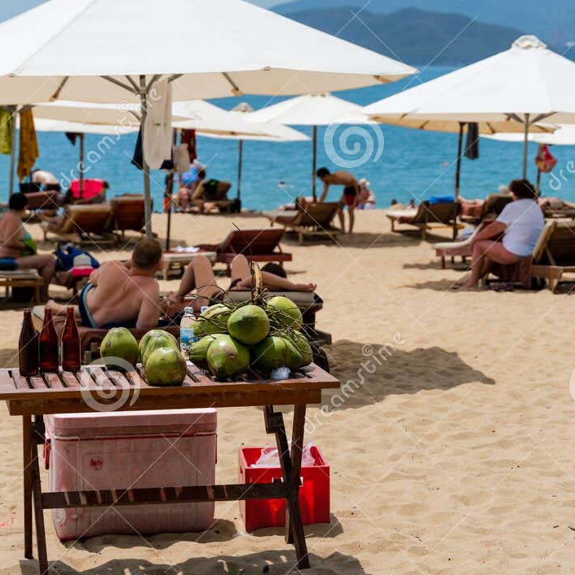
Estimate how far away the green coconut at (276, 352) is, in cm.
455.1
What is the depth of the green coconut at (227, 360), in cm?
448.0
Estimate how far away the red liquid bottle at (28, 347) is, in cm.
453.9
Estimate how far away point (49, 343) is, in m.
4.578
